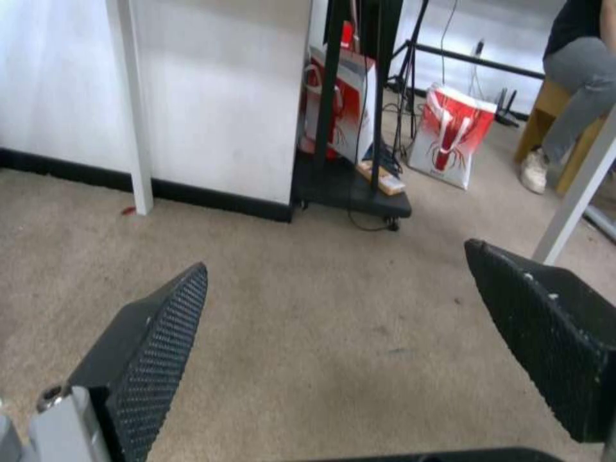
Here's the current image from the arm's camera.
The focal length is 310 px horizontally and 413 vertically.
**Question:** How much more distant from the viewpoint is the point at (341, 57) than the point at (146, 275)?
[A] 17.1 cm
[B] 28.2 cm
**Answer:** [B] 28.2 cm

**Question:** Tell which is farther away: the point at (446, 67) or the point at (296, 248).
[A] the point at (296, 248)
[B] the point at (446, 67)
**Answer:** [B] the point at (446, 67)

**Question:** Where along the depth axis is the point at (367, 376), counting from the camera?
[A] 66.1 cm
[B] 134.5 cm
**Answer:** [A] 66.1 cm

**Question:** Could you figure out which of the point at (487, 19) and the point at (57, 43) is farther away?
[A] the point at (487, 19)
[B] the point at (57, 43)
**Answer:** [A] the point at (487, 19)

**Question:** Quick check: how far is the point at (341, 57) from the point at (446, 67)?
[A] 139.9 cm
[B] 95.2 cm
[C] 205.6 cm
**Answer:** [C] 205.6 cm

**Question:** Quick check: how far is the point at (296, 248) from the point at (146, 275)?
[A] 39.9 cm
[B] 23.5 cm
**Answer:** [A] 39.9 cm

